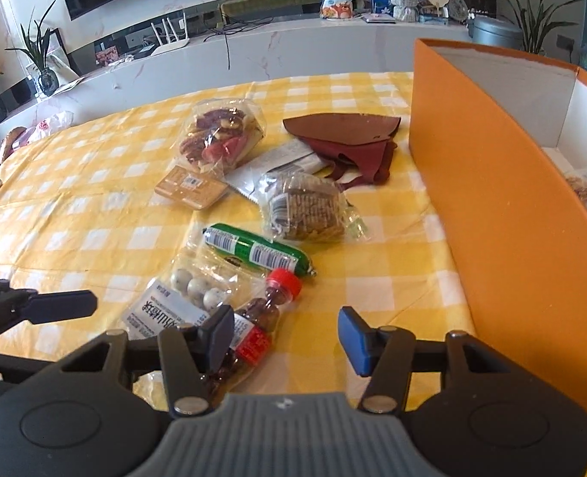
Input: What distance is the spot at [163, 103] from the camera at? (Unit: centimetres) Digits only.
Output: 48.5
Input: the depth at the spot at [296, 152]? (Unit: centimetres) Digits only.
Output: 29.9
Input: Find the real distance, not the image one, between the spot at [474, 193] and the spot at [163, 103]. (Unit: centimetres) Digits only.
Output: 49.9
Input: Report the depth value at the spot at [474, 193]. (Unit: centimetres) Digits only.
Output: 17.0
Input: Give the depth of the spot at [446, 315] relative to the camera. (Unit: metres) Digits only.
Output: 0.181
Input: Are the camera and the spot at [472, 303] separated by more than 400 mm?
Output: No
